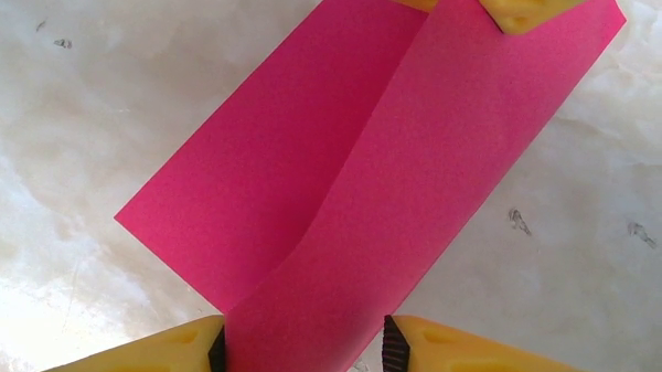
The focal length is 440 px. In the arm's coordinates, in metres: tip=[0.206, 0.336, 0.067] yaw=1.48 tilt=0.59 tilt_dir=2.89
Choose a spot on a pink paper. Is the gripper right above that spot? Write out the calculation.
Pink paper: pixel (234, 201)
Going straight down, the gripper lands at: (306, 323)
Gap right in the picture ≈ -0.020 m
Gap up in the picture ≈ 0.032 m
Picture right, in the arm's axes = (cos(yaw), sin(yaw)) = (cos(1.48), sin(1.48)) = (0.091, 0.996)
Picture up, in the arm's axes = (-sin(yaw), cos(yaw)) = (-0.996, 0.091)
Move = gap right · picture right + gap up · picture up = -0.020 · (0.091, 0.996) + 0.032 · (-0.996, 0.091) = (-0.034, -0.017) m
Goal = tip + move = (0.206, 0.336) + (-0.034, -0.017) = (0.172, 0.319) m
Length of the move = √((-0.034)² + (-0.017)²) = 0.038 m
Lined up (within 0.02 m)? 0.038 ≥ 0.02, so no
